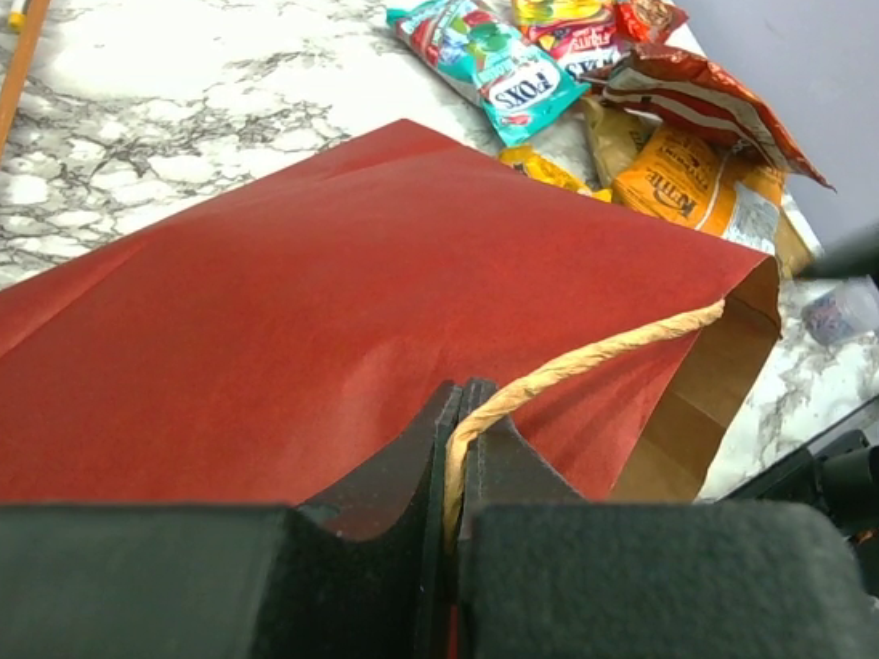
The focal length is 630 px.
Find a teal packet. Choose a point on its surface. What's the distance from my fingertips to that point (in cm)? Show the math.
Where the fingertips would meet: at (464, 393), depth ≈ 14.9 cm
Teal packet: at (477, 50), depth ≈ 56.6 cm
Ahead = object depth − fingertip depth = 56.6 − 14.9 = 41.7 cm
Right of the fingertips ≈ -0.9 cm
Down from the fingertips ≈ -25.7 cm
Total distance = √(ahead² + right² + down²) = √(41.7² + (-0.9)² + (-25.7)²) = 49.0 cm
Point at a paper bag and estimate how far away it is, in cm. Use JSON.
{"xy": [234, 353], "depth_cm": 19.3}
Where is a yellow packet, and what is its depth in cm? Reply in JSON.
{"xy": [701, 186], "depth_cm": 58.6}
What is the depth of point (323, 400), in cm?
16.8
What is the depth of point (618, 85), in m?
0.561
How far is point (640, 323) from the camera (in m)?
0.160
